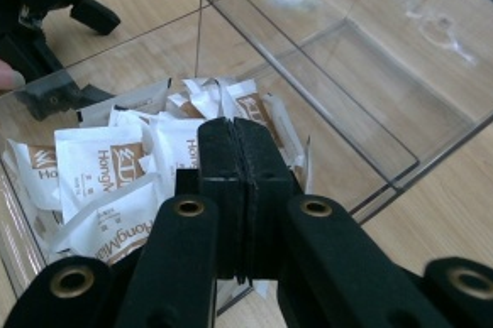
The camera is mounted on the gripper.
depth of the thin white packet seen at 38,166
21.0 centimetres.
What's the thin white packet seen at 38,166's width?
1.9 centimetres.
